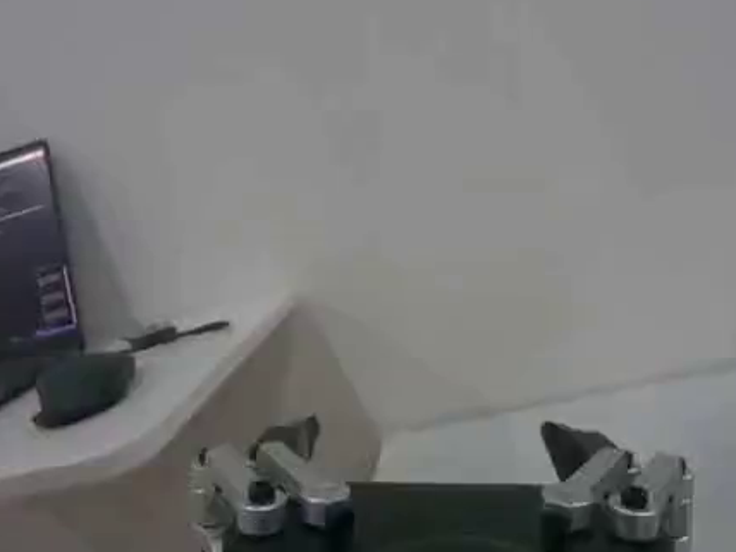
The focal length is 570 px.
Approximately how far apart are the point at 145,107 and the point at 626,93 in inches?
20.33

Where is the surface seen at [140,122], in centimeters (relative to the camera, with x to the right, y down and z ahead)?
(-25.4, -17.2, 65.7)

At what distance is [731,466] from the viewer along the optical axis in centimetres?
45.7

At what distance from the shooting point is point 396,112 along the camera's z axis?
23.78 inches

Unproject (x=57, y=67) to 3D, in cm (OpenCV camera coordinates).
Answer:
(-34.5, -23.2, 65.8)

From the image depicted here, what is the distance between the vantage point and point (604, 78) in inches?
21.98

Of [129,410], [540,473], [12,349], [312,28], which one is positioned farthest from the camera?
[12,349]

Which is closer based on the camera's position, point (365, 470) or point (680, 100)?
point (680, 100)

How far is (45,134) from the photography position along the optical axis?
2.232 feet

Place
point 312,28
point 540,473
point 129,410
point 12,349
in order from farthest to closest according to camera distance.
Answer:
1. point 12,349
2. point 312,28
3. point 540,473
4. point 129,410

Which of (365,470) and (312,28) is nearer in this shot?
(312,28)

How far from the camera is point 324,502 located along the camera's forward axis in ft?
0.413

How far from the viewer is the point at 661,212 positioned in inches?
22.79

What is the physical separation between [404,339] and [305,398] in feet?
0.494

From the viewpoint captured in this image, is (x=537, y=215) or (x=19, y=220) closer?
(x=537, y=215)

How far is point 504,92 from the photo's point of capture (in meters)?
0.579

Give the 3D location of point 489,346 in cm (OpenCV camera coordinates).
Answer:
(14.2, 8.2, 65.0)

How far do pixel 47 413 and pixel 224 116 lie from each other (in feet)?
1.175

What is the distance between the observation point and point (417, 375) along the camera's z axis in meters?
0.676

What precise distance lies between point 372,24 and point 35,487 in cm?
49.6

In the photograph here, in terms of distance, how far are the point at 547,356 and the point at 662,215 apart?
197mm

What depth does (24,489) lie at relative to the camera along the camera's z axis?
1.171 ft

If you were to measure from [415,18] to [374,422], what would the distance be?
0.463m
